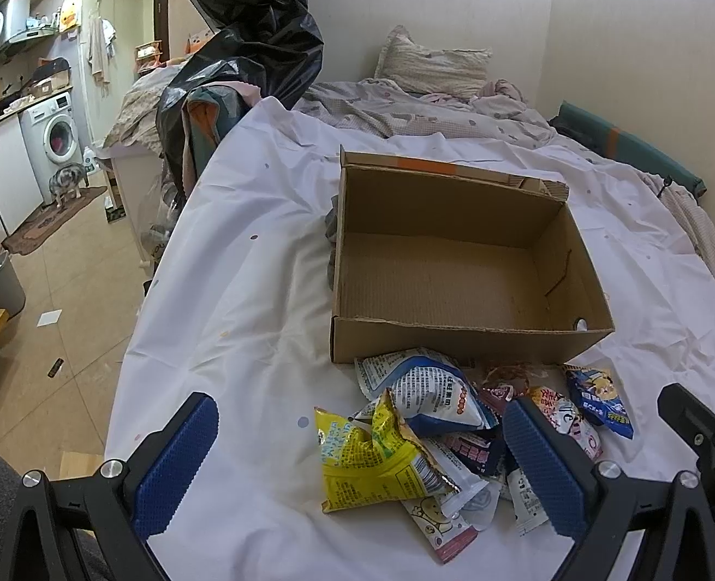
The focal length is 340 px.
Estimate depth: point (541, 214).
37.9 cm

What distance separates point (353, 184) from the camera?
35.8 cm

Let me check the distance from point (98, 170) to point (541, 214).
296.0 cm

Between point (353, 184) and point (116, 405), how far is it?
34.5 cm

